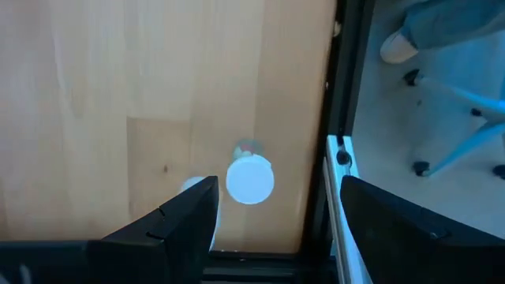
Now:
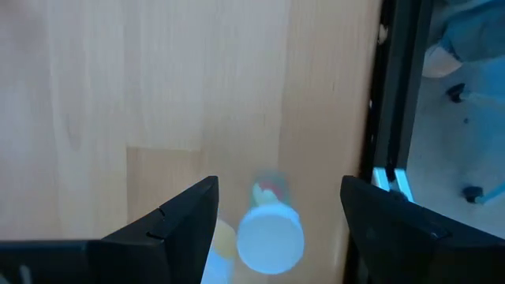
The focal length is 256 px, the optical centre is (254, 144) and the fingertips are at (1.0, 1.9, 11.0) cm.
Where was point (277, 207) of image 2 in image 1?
[254, 158]
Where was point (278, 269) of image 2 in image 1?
[255, 201]
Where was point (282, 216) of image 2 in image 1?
[258, 164]
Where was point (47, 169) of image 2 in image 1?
[52, 135]
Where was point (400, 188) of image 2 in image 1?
[346, 149]
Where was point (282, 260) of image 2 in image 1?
[258, 193]
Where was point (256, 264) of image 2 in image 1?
[239, 197]
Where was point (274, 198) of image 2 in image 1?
[252, 154]
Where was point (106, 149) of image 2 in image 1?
[109, 119]
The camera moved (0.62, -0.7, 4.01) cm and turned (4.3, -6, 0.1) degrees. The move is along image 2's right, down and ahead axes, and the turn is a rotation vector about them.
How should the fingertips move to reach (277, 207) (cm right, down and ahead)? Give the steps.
Match in image 1: (254, 158)
Lens distortion: small
Without the rotation = (254, 158) rotated by (-4.3, 6, -0.1) degrees = (281, 178)
Shift in y = 178 − 207 = -29 px
Pixels from centre = 178 − 144 = 34 px
Depth = (focal length × move down − pixels from centre × move ahead) ÷ shift = (256 × (-0.7) − 34 × 4.01) ÷ (-29) = (-179.2 − 136.34) ÷ (-29) = -315.54 ÷ (-29) = 10.9 cm
Right of the camera = (x − centre x) × depth ÷ focal length = (277 − 254) × 10.9 ÷ 256 = 1.0 cm
Down from the camera = (y − centre y) × depth ÷ focal length = (207 − 144) × 10.9 ÷ 256 = 2.7 cm
From the fingertips = (right, down, depth) − fingertips = (1.0, 2.7, 10.9) − (1.0, 1.9, 11.0) = (0.0, 0.8, -0.1) cm
Between the fingers? yes
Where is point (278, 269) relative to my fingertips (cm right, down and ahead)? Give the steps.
Match in image 1: (255, 201)
Lens distortion: small
Without the rotation = (255, 201) rotated by (-4.3, 6, -0.1) degrees = (282, 222)
Shift in y = 222 − 269 = -47 px
Pixels from centre = 222 − 144 = 78 px
Depth = (focal length × move down − pixels from centre × move ahead) ÷ shift = (256 × (-0.7) − 78 × 4.01) ÷ (-47) = (-179.2 − 312.78) ÷ (-47) = -491.98 ÷ (-47) = 10.5 cm
Right of the camera = (x − centre x) × depth ÷ focal length = (278 − 254) × 10.5 ÷ 256 = 1.0 cm
Down from the camera = (y − centre y) × depth ÷ focal length = (269 − 144) × 10.5 ÷ 256 = 5.1 cm
From the fingertips = (right, down, depth) − fingertips = (1.0, 5.1, 10.5) − (1.0, 1.9, 11.0) = (0.0, 3.2, -0.5) cm
Between the fingers? no
